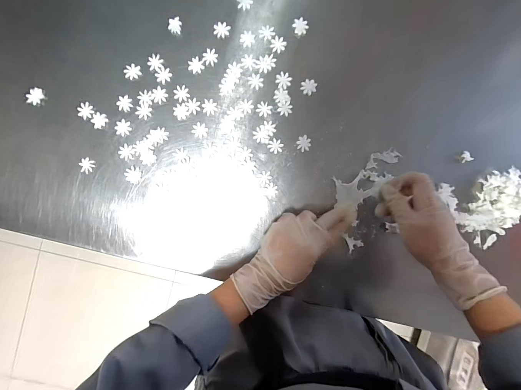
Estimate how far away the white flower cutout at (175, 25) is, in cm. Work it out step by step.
Opposite edges: (175, 16), (175, 35)
Real size ≈ 2.6 cm
Size in the image = 35 - 16 = 19 px
Focal length ≈ 250 px
Depth = focal length · real size / size in the image = 250 · 2.6 / 19 = 34.2 cm
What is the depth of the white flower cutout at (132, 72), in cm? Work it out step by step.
Opposite edges: (123, 72), (141, 72)
Real size ≈ 2.5 cm
Size in the image = 141 - 123 = 18 px
Depth = focal length · real size / size in the image = 250 · 2.5 / 18 = 34.7 cm
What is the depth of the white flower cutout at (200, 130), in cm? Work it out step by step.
Opposite edges: (199, 122), (199, 139)
Real size ≈ 2.3 cm
Size in the image = 139 - 122 = 17 px
Depth = focal length · real size / size in the image = 250 · 2.3 / 17 = 33.8 cm
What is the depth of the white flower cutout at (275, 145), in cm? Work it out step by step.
Opposite edges: (266, 146), (282, 150)
Real size ≈ 2.2 cm
Size in the image = √((282 - 266)² + (150 - 146)²) = 16 px
Depth = focal length · real size / size in the image = 250 · 2.2 / 16 = 34.4 cm
